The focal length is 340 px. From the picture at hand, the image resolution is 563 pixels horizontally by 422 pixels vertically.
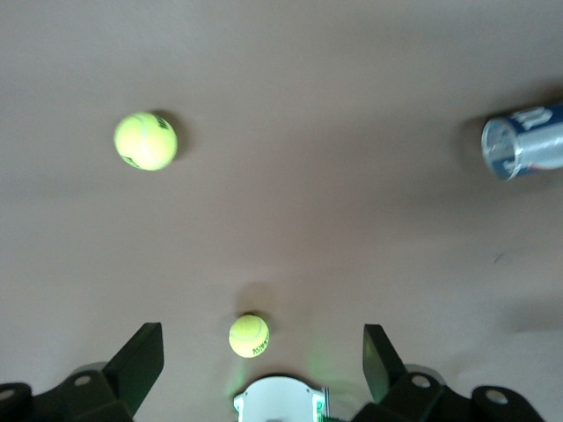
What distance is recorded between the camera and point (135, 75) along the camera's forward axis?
0.405 m

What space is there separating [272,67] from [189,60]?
97 mm

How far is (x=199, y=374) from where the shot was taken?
680 millimetres

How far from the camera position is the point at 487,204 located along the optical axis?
48.9cm

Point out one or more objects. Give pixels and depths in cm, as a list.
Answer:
- can (526, 141): 38.6 cm

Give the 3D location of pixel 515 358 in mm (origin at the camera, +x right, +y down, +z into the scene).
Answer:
(446, 278, 653)

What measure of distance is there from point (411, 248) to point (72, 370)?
690 mm

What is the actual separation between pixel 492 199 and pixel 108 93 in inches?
21.00

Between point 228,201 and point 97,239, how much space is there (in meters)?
0.218

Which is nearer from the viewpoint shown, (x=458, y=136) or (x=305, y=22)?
(x=305, y=22)

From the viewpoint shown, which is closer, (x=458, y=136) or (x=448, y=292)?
(x=458, y=136)

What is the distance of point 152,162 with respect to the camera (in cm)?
40.1

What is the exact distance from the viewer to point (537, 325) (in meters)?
0.610

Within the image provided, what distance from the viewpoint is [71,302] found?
587 millimetres

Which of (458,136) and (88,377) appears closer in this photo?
(88,377)

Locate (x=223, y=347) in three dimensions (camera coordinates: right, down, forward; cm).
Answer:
(-11.4, 25.1, 64.2)

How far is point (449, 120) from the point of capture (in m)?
0.430

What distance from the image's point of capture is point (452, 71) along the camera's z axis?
40.2cm
